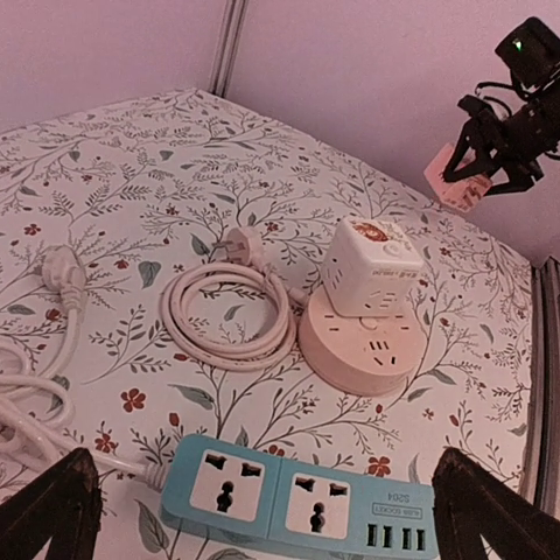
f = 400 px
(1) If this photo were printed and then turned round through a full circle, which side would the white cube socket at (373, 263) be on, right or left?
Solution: Right
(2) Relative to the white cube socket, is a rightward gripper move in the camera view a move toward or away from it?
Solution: Toward
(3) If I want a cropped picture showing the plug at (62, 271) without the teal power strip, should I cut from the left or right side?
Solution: Right
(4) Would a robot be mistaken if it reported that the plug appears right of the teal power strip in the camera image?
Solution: Yes
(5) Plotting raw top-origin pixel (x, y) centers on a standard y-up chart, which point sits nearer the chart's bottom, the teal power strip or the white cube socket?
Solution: The white cube socket
